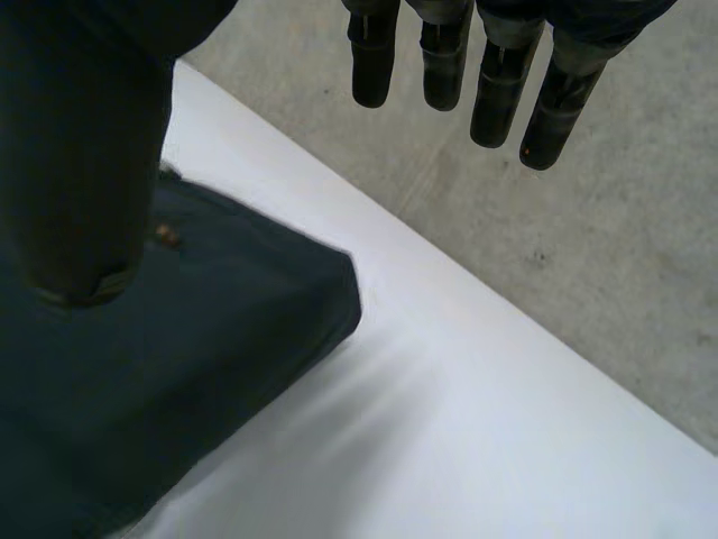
1. depth from camera for pixel (656, 180)
Roughly is fine.
51 centimeters
2. How far does the camera sit from pixel (462, 490)? Roughly is fine.
28 centimeters
3. Which lies at a shorter distance from the camera: pixel (425, 491) or the cloth seen at (169, 359)?
the cloth seen at (169, 359)
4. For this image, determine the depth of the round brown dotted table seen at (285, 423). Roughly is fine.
not visible
